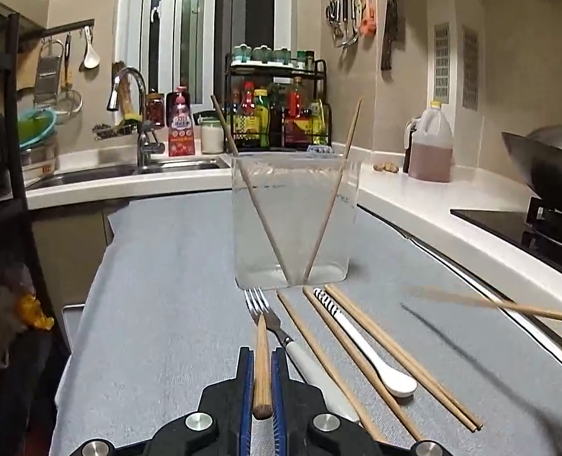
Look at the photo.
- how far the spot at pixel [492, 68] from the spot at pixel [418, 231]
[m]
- around 0.826 meters
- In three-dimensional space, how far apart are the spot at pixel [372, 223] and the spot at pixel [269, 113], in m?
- around 0.819 meters
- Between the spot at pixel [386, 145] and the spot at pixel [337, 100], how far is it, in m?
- around 0.320 meters
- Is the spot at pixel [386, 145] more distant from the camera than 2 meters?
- no
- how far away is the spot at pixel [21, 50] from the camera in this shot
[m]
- around 0.944 meters
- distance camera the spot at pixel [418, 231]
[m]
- around 0.532 meters
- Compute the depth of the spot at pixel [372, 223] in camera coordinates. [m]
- around 0.627 meters
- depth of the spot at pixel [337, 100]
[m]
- around 1.246 meters
